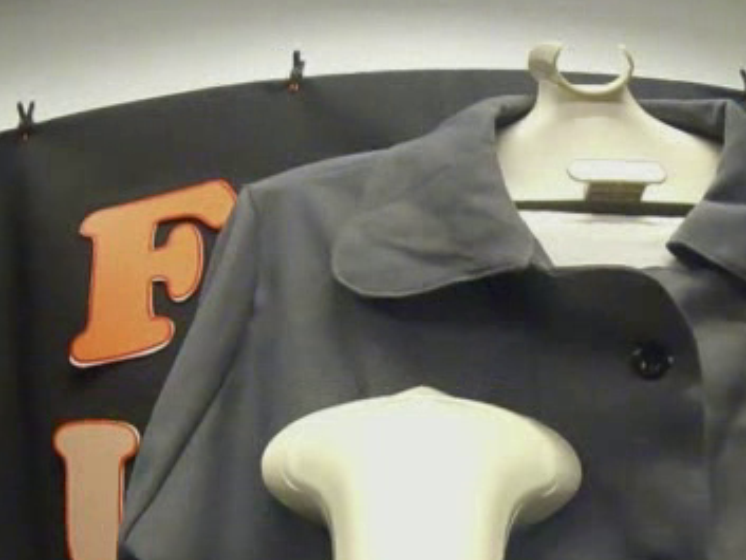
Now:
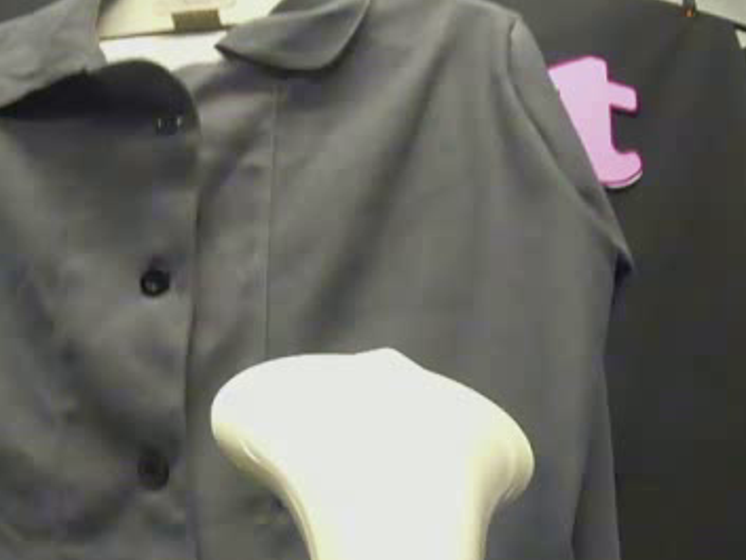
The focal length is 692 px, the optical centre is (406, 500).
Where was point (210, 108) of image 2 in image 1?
[704, 344]
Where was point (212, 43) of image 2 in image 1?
[659, 237]
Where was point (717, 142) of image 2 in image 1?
out of view
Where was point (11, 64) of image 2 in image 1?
[395, 230]
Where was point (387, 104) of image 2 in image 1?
out of view
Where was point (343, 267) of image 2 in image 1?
out of view
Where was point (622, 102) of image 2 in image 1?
out of view
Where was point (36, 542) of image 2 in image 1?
out of view
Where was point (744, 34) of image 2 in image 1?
out of view
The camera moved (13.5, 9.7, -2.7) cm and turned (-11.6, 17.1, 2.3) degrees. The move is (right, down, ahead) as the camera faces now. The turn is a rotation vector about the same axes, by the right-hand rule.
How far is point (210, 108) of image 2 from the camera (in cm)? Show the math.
Same point in image 1: (704, 344)
Lens distortion: too large to triangulate
Depth ≈ 28.8 cm
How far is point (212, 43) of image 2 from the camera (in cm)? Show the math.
Same point in image 1: (659, 237)
Lens distortion: too large to triangulate
Depth ≈ 29.9 cm
